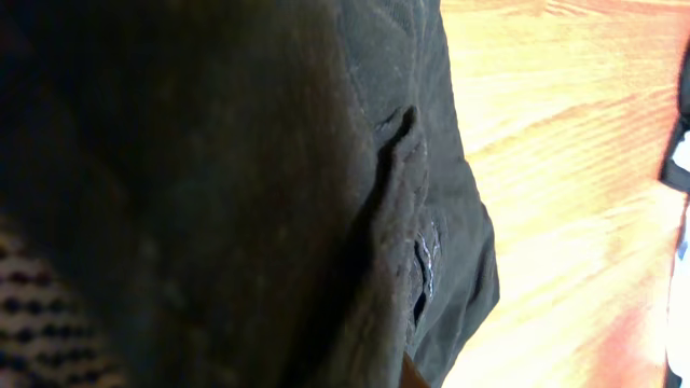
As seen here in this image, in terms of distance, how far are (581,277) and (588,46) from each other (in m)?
0.24

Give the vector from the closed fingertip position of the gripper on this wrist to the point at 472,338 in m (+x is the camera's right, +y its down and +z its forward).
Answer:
(0.117, 0.098, 0.224)

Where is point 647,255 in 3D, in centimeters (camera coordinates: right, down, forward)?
(38.7, 7.8, 44.5)

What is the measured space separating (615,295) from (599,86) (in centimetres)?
25.9

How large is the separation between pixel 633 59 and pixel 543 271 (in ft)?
0.78

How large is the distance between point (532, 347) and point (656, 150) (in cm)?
27.6

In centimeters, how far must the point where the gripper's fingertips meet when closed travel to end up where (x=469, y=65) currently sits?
23.4

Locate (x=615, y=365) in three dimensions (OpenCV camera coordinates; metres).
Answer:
(0.356, 0.226, 0.458)

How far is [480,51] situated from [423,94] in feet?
0.24

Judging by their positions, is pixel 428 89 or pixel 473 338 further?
pixel 473 338

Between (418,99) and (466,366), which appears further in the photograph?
(466,366)

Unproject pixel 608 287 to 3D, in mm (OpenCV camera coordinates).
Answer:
(315, 111, 416)

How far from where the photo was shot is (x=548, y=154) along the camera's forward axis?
0.32 meters

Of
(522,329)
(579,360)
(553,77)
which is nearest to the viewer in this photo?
(553,77)

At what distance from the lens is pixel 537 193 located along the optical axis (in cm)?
32.5

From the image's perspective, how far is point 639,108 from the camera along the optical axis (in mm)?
378

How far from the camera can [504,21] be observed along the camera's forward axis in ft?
0.89

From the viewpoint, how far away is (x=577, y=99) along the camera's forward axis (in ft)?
1.08

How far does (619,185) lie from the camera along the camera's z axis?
0.39 metres

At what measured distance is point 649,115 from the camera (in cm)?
39.0

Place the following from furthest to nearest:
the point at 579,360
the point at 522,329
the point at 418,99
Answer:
the point at 579,360 → the point at 522,329 → the point at 418,99

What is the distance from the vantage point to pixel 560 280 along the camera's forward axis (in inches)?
14.46

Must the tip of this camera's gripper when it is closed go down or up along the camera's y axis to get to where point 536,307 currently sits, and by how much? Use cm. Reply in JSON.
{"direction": "down", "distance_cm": 8.2}

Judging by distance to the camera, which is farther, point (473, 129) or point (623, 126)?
point (623, 126)

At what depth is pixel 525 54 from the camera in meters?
0.29

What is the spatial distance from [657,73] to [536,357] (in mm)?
338
